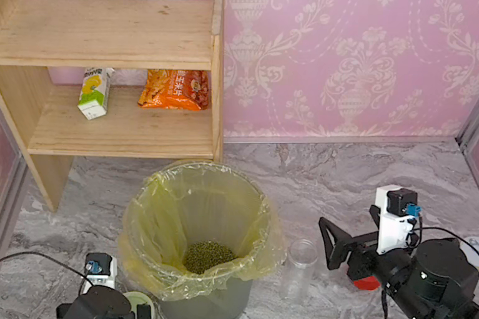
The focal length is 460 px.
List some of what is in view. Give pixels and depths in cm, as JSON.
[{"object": "green white carton box", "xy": [93, 102], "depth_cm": 94.2}, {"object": "wooden two-tier shelf", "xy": [43, 119], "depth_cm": 97.9}]
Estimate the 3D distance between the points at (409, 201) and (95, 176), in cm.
78.6
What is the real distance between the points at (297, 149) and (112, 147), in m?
0.511
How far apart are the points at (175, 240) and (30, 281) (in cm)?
33.9
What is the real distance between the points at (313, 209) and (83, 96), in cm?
57.0
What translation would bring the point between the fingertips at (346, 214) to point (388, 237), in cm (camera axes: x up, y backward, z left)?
-2.5, 10.4, -2.9
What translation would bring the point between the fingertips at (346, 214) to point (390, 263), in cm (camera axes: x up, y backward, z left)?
-6.1, 10.2, -3.3
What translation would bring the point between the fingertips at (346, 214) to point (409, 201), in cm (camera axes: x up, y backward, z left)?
2.5, 13.2, -4.7
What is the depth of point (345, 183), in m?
1.144
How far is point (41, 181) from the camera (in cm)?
100.1
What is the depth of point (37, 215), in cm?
108.4
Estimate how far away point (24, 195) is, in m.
1.132
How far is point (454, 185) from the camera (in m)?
1.137
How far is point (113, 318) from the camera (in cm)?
53.4
